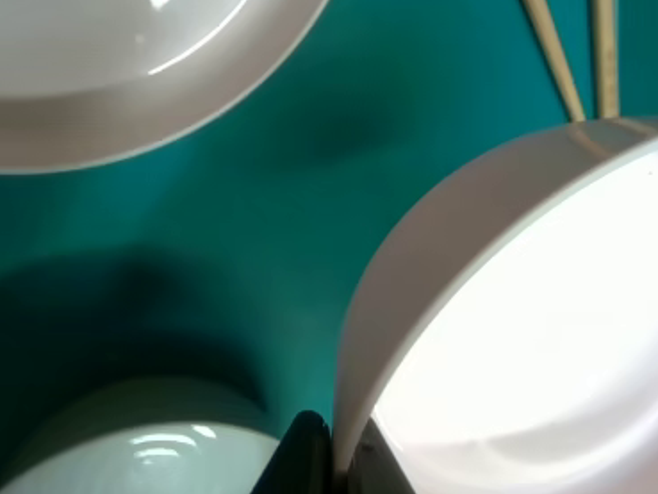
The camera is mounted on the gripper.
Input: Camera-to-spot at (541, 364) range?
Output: approximately 12.2 cm
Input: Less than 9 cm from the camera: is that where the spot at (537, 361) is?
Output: no
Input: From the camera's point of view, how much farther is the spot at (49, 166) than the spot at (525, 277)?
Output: approximately 4.0 cm
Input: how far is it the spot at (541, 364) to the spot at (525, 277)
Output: approximately 2.3 cm
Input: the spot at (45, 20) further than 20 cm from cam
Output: no
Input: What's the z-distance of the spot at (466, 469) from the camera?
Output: approximately 13.3 cm
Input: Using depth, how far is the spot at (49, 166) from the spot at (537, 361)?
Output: approximately 12.9 cm
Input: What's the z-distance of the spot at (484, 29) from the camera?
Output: approximately 20.0 cm
